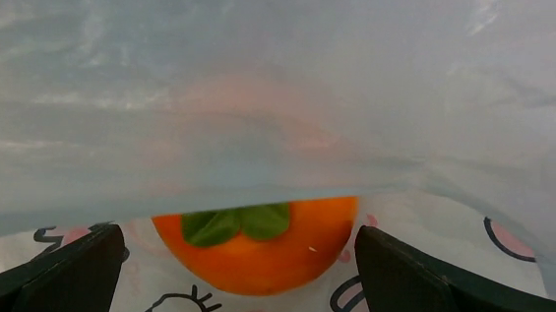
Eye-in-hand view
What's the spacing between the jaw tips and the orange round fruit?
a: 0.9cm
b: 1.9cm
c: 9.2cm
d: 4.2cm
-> b
